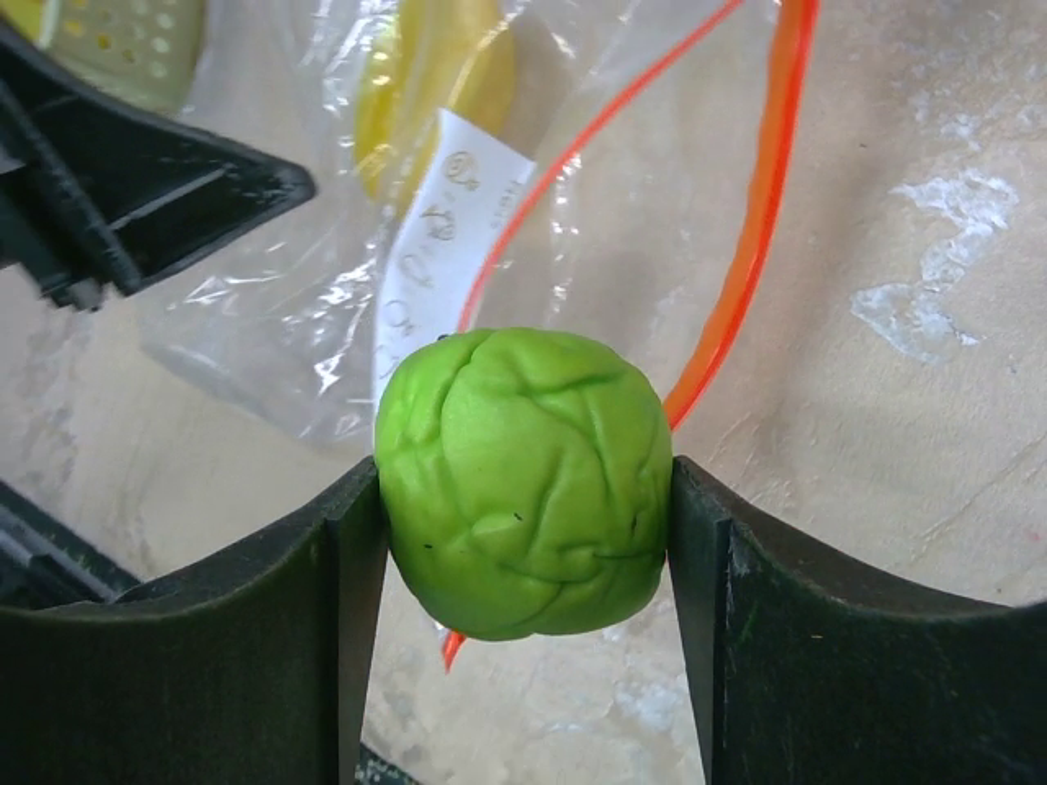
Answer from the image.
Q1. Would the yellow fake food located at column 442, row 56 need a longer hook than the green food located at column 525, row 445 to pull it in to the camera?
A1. yes

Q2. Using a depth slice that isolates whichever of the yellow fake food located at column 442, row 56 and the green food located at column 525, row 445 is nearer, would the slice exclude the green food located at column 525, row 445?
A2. no

